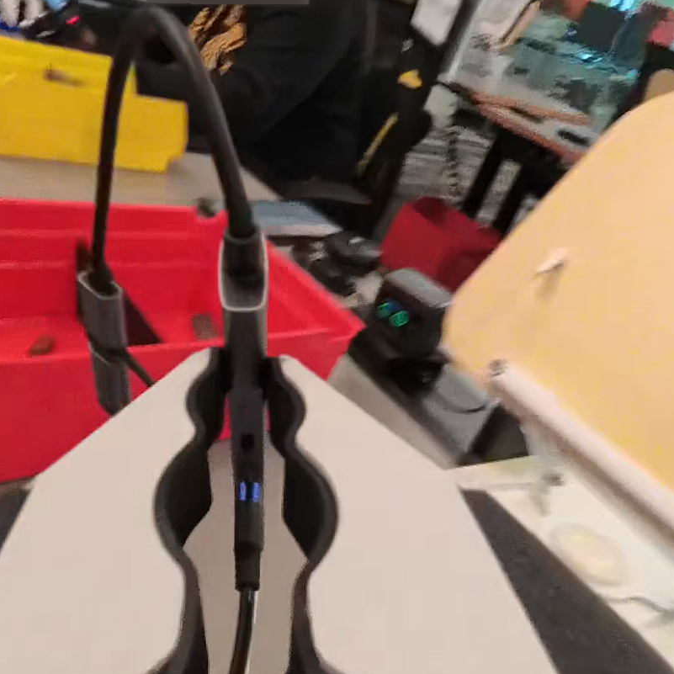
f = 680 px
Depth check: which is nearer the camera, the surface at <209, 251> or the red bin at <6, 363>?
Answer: the red bin at <6, 363>
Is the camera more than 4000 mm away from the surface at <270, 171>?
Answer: no
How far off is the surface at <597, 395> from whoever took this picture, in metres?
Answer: about 0.454 m
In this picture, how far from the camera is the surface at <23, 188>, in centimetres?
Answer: about 82.4 cm
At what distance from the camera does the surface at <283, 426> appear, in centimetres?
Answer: about 12.1 cm
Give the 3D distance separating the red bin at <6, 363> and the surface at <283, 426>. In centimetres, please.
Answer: about 27.7 cm
